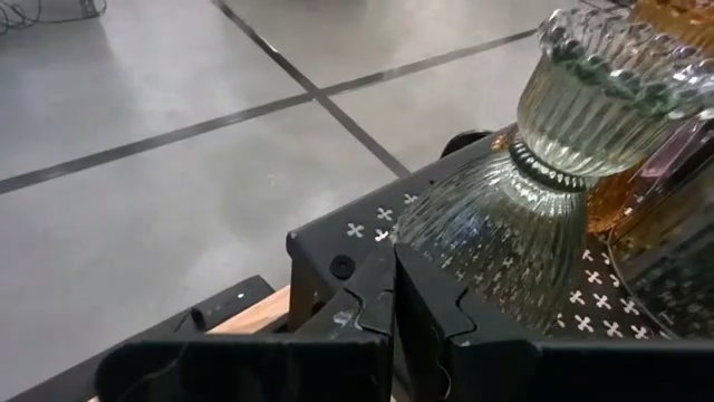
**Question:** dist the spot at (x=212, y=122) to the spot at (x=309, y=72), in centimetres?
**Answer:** approx. 63.4 cm

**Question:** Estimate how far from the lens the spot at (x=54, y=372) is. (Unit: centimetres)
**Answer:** approx. 97.0 cm

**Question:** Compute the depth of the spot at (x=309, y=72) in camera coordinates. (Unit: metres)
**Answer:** approx. 2.002 m

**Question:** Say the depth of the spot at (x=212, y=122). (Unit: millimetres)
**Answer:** approx. 1665 mm

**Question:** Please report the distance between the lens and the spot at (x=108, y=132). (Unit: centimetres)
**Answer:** approx. 152.3 cm

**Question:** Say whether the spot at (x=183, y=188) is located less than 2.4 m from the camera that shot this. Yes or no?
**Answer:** yes

